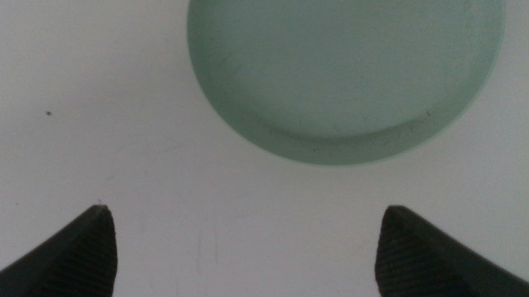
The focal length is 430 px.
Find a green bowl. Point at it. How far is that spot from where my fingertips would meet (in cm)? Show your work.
Where the fingertips would meet: at (242, 243), depth ≈ 11.9 cm
Green bowl: at (348, 53), depth ≈ 27.2 cm
Forward = object depth - fingertip depth = 27.2 - 11.9 = 15.3 cm
Right of the fingertips ≈ 7.6 cm
Down from the fingertips ≈ -7.8 cm
Total distance = √(forward² + right² + down²) = √(15.3² + 7.6² + (-7.8)²) = 18.8 cm
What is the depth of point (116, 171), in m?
0.29
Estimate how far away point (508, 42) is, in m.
0.26
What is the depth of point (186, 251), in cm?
27.6
